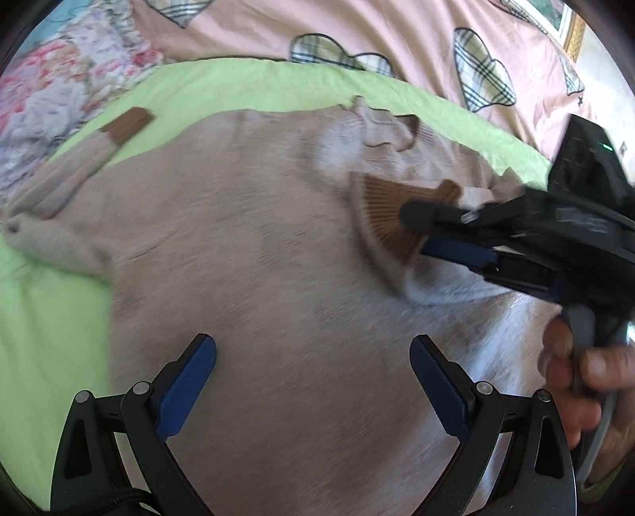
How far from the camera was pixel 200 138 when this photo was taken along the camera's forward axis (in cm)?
19.4

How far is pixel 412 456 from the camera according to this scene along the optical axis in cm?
10.5

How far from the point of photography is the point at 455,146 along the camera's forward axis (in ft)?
0.982

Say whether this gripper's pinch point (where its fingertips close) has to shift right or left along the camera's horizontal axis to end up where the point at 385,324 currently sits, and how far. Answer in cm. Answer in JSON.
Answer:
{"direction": "right", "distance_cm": 4.6}

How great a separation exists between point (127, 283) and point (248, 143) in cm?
16.4

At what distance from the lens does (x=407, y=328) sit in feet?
0.497

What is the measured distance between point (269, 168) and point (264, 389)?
165 millimetres

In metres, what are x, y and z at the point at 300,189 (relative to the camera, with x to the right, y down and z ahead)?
(-0.011, -0.061, 0.189)

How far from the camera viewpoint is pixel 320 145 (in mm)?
210

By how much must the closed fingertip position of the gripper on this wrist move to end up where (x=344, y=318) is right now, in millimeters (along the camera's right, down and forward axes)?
(19, -2, 17)

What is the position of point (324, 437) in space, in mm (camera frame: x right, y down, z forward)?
(6, 92, 108)

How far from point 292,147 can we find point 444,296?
7.13 inches

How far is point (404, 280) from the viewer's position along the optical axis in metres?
0.155

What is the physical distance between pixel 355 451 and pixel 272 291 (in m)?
0.105

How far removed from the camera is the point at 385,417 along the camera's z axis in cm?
11.7

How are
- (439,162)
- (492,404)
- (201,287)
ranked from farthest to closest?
(439,162)
(201,287)
(492,404)

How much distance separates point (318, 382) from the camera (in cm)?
12.4

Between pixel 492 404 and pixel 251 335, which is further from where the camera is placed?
pixel 251 335

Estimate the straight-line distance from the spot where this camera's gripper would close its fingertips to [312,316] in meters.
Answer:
0.013

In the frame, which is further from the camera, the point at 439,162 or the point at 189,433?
the point at 439,162

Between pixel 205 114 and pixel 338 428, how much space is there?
32.7 centimetres

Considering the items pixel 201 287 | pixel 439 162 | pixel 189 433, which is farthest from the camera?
pixel 439 162

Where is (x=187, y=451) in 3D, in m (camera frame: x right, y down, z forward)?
(-0.066, 0.097, 0.087)

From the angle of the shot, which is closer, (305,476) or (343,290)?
(305,476)

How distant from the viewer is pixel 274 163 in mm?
195

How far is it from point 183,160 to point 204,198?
2.16 inches

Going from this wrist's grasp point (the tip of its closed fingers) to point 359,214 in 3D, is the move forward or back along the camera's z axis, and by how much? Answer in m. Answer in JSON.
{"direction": "forward", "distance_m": 0.046}
